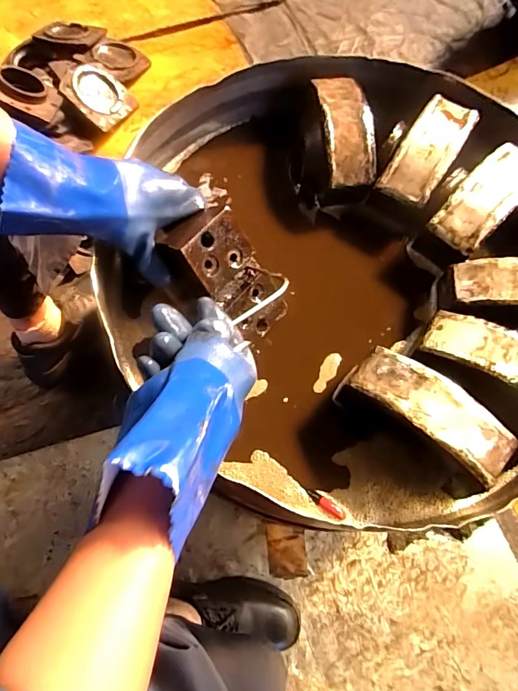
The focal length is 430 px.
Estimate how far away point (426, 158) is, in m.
0.50
